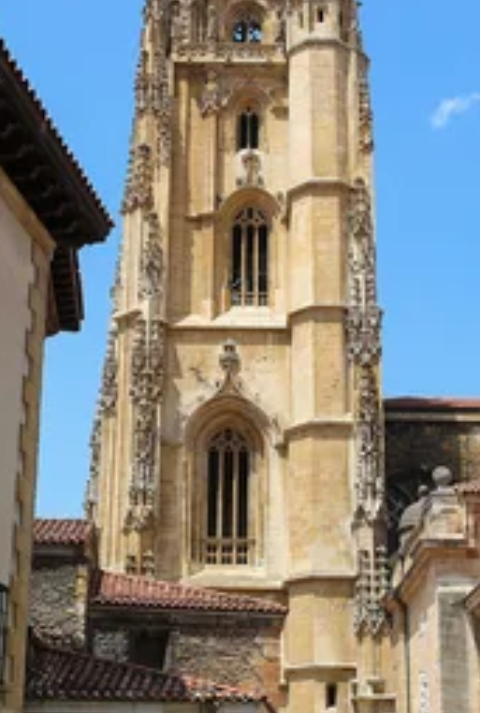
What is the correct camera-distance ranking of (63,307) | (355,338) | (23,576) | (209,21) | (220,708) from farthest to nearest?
1. (209,21)
2. (355,338)
3. (220,708)
4. (63,307)
5. (23,576)

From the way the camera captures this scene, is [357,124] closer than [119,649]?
No

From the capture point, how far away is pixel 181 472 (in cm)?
4331

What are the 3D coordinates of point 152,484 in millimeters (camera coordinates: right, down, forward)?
(-2899, 4245, 42152)

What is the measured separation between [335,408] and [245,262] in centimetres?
767

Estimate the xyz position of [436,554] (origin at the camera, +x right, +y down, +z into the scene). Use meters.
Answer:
(4.62, 4.66, 30.01)

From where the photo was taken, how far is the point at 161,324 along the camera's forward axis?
4479 centimetres

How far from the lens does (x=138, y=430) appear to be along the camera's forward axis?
42.7 metres

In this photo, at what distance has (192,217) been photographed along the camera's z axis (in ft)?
156

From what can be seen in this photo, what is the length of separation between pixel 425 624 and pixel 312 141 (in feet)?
71.1

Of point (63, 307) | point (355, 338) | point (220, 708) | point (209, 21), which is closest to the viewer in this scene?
point (63, 307)

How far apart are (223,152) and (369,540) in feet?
55.3

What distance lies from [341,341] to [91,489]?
10.4 m

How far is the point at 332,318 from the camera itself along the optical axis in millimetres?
44283

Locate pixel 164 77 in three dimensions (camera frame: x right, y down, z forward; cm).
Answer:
(-296, -1085, 4985)

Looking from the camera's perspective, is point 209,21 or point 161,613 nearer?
point 161,613

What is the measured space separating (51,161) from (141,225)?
3369cm

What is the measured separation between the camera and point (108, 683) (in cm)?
2054

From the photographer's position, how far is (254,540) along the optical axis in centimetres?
4269

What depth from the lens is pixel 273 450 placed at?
43.6 m

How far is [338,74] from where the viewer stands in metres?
48.7

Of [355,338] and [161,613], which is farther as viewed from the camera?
[355,338]

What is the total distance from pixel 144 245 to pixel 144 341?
3.84m
